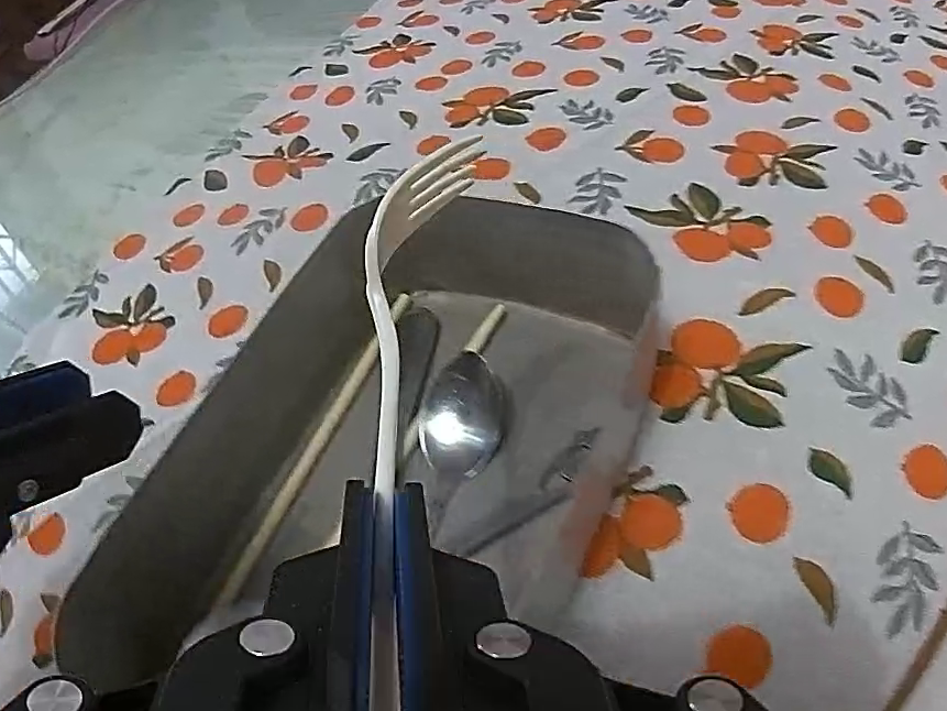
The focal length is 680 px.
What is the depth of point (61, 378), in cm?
16.7
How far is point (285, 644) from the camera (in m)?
0.078
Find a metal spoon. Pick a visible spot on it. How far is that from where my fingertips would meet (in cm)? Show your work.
Where the fingertips would meet: at (387, 525), depth ≈ 12.9 cm
Metal spoon: at (462, 428), depth ≈ 22.3 cm
Ahead = object depth - fingertip depth = 22.3 - 12.9 = 9.4 cm
Right of the fingertips ≈ 2.6 cm
Down from the fingertips ≈ -0.7 cm
Distance = √(ahead² + right² + down²) = √(9.4² + 2.6² + (-0.7)²) = 9.8 cm
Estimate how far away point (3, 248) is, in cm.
47.1
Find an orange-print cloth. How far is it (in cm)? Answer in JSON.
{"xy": [895, 199], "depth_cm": 24.7}
